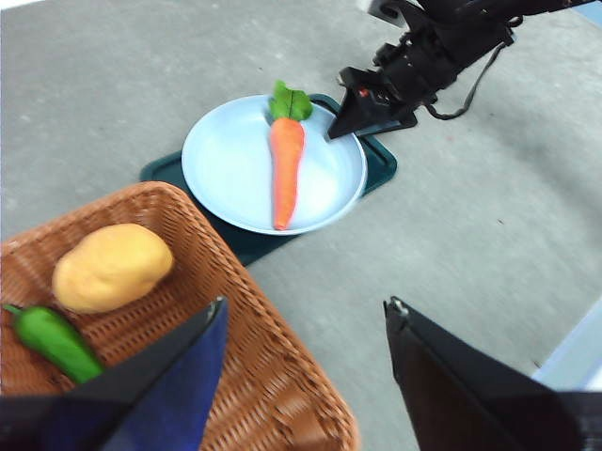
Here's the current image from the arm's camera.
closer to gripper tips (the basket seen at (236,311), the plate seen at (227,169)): basket
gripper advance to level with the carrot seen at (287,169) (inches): 15
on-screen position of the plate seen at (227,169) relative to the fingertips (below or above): above
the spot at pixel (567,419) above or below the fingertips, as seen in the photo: below
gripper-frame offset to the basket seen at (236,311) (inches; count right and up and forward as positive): -2, -5, 8
